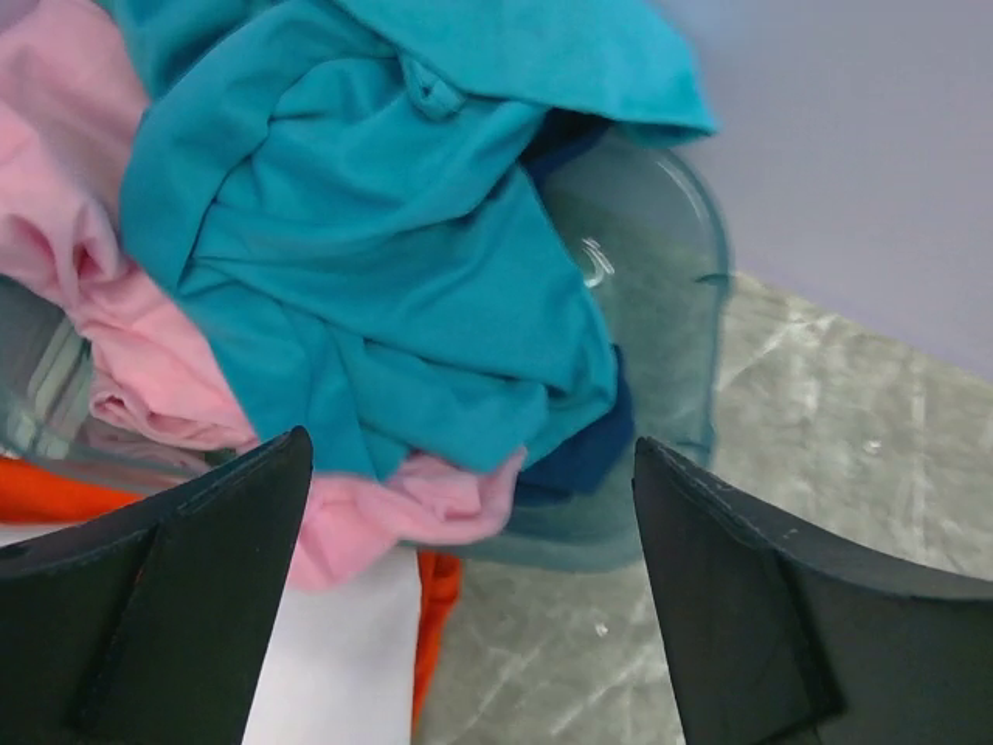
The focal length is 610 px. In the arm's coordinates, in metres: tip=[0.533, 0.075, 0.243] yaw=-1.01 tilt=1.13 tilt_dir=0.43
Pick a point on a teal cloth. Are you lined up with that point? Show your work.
Teal cloth: pixel (329, 200)
Going straight down, the gripper lands at: (405, 480)
Gap right in the picture ≈ -0.042 m
Gap up in the picture ≈ 0.120 m
Picture right, in the arm's axes = (cos(yaw), sin(yaw)) = (cos(-1.01), sin(-1.01)) = (0.532, -0.847)
Picture up, in the arm's axes = (-sin(yaw), cos(yaw)) = (0.847, 0.532)
Move = gap right * picture right + gap up * picture up = -0.042 * (0.532, -0.847) + 0.120 * (0.847, 0.532) = (0.079, 0.099) m
Goal = tip + move = (0.533, 0.075) + (0.079, 0.099) = (0.612, 0.174) m
Length of the move = sqrt(0.079^2 + 0.099^2) = 0.127 m
Lined up (within 0.02 m)? 0.127 >= 0.02, so no
